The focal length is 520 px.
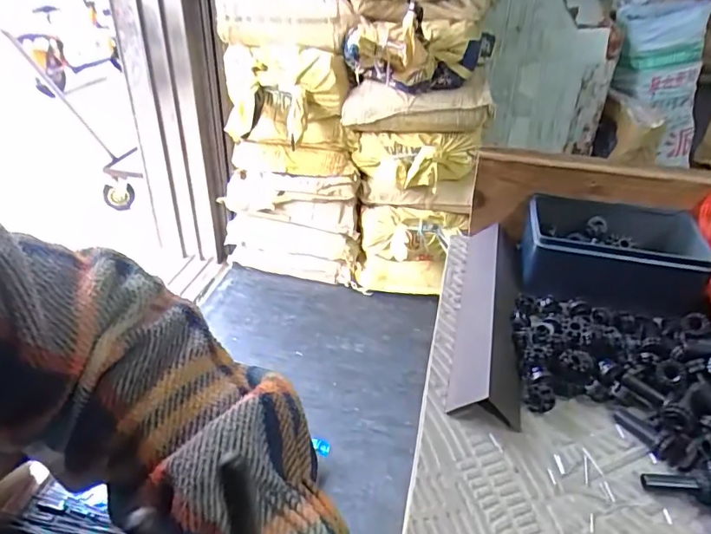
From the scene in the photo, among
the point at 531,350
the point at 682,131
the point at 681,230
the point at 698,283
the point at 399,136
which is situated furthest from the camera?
the point at 682,131

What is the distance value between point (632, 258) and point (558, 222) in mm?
102

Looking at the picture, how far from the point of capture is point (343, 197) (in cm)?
181.4

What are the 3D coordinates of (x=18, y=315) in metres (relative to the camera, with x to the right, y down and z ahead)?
(-0.151, 0.022, 0.232)

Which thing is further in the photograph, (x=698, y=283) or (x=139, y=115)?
(x=139, y=115)

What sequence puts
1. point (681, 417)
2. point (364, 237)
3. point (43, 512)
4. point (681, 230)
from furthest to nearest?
point (364, 237) > point (43, 512) > point (681, 230) > point (681, 417)

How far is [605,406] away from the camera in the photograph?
36.5cm

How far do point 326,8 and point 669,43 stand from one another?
1.24 m

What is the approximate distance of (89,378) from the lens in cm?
26.1

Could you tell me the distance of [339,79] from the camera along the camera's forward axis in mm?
1783

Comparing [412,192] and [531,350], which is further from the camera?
[412,192]

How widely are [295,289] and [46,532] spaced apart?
1.09 meters

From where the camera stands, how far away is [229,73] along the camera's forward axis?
1740 millimetres

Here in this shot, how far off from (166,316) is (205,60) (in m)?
1.67

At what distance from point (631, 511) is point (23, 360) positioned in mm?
335

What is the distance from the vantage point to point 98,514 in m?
1.13

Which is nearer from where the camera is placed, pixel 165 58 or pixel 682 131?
pixel 165 58

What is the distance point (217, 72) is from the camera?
68.98 inches

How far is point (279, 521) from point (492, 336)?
0.730ft

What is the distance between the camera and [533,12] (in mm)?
1764

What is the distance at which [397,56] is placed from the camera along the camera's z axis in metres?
1.53

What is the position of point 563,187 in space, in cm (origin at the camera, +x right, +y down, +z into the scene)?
(20.2, -7.7, 50.1)

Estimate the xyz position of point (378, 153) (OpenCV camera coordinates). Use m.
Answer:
(0.076, -0.377, 1.708)
